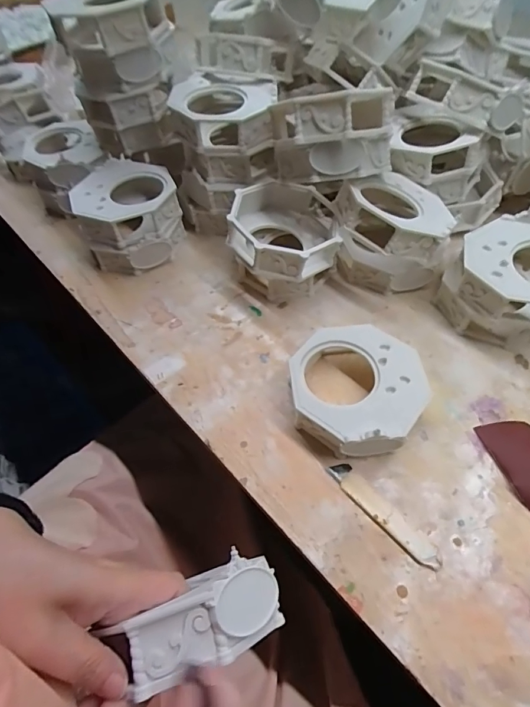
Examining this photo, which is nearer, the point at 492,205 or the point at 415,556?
the point at 415,556

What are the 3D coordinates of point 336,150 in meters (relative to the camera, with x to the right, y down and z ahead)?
(0.067, -0.191, 0.378)

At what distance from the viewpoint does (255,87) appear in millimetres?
464

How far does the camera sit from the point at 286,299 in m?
0.460

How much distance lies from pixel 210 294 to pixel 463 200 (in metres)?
0.319

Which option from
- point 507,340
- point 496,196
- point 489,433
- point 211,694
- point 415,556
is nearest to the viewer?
point 211,694

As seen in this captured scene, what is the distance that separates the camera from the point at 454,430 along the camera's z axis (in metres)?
0.358

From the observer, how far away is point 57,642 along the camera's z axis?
0.686 ft

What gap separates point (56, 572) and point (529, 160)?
0.595 m

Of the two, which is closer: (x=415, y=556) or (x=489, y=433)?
(x=415, y=556)

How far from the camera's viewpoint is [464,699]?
254 millimetres

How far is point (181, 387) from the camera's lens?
1.307 ft

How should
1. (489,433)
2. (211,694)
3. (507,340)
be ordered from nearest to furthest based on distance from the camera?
1. (211,694)
2. (489,433)
3. (507,340)

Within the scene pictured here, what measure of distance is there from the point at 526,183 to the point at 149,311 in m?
0.485

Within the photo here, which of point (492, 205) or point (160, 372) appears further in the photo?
point (492, 205)

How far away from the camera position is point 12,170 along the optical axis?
64.8cm

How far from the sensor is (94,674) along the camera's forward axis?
0.211 metres

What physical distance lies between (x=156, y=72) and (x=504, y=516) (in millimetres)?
569

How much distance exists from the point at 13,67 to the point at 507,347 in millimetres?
1056

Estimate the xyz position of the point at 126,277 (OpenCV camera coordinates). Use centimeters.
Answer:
(-17.2, -9.4, 49.8)

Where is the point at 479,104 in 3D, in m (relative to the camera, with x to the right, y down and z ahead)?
(0.216, -0.251, 0.405)

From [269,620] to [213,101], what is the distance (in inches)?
20.45

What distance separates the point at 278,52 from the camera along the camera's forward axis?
490mm
